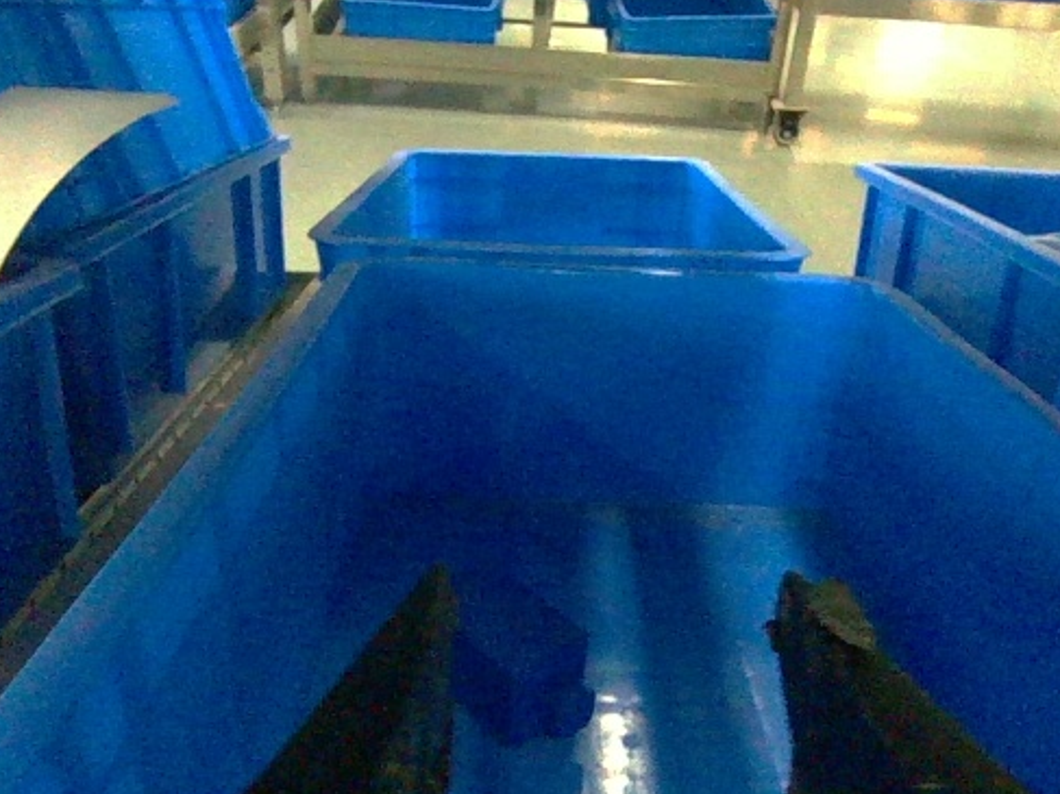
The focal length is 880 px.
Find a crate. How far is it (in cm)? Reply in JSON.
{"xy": [641, 212], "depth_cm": 94.7}
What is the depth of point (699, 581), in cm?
50.0
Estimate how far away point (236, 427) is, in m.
0.303
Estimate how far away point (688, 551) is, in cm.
52.5
